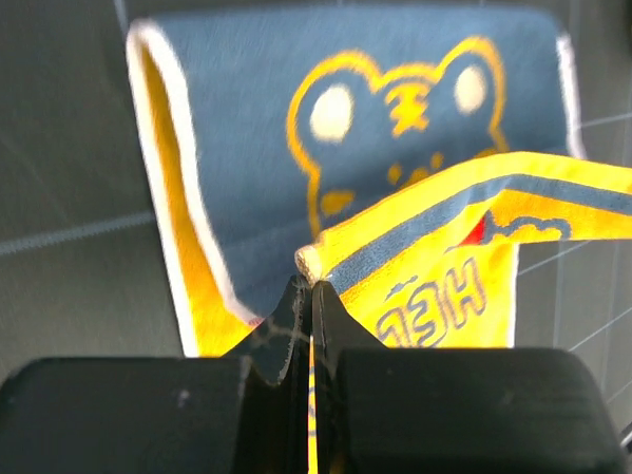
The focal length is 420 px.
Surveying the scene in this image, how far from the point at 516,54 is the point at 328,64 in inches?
5.96

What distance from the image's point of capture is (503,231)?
9.28 inches

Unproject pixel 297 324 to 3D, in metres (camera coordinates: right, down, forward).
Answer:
(-0.005, 0.021, 0.100)

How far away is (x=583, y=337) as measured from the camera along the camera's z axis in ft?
1.352

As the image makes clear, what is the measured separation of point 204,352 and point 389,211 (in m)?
0.111

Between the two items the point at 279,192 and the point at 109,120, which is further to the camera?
the point at 279,192

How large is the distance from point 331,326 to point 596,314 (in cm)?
43.2

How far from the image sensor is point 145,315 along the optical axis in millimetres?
184

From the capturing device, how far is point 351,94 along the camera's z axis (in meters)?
0.218

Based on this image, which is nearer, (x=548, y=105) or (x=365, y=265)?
(x=365, y=265)

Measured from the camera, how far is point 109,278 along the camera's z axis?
174mm

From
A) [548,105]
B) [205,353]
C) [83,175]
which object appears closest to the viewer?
[83,175]

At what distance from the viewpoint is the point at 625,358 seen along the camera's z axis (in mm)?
478

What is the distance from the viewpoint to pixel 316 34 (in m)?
0.203

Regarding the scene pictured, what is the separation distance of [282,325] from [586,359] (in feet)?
1.470

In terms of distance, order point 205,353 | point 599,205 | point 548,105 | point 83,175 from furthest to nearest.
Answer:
point 548,105
point 599,205
point 205,353
point 83,175

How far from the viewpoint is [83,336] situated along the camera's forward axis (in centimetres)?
17.3

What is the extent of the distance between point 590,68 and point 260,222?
0.310 metres

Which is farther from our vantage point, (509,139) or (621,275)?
(621,275)

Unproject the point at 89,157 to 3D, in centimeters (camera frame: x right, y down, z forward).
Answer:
(-8.9, -3.1, 16.2)

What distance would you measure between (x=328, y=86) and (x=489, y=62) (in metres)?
0.124

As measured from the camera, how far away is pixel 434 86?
0.246 metres

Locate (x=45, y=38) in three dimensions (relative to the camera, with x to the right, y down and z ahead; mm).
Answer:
(-97, -71, 149)
